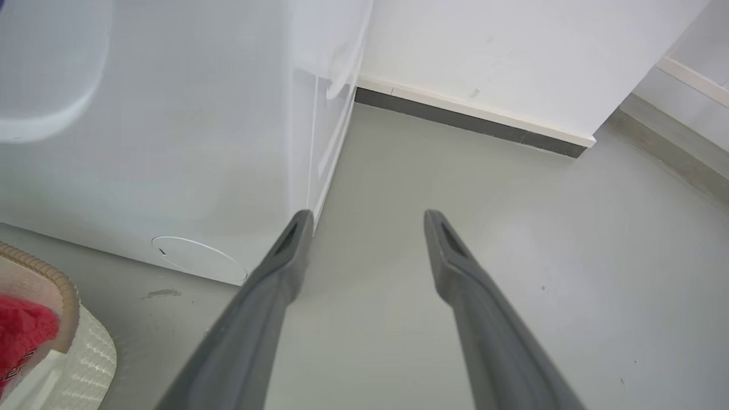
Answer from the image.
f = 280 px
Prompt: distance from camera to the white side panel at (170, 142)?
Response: The distance from the camera to the white side panel at (170, 142) is 19.6 centimetres.

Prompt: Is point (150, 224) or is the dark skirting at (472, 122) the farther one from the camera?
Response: When point (150, 224) and the dark skirting at (472, 122) are compared by camera distance, the farther is the dark skirting at (472, 122).

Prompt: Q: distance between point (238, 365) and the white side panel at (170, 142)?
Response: In the real scene, point (238, 365) and the white side panel at (170, 142) are separated by 19.2 centimetres, point to point.

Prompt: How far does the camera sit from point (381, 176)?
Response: The depth of point (381, 176) is 64.0 centimetres.

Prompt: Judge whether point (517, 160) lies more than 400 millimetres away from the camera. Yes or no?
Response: yes

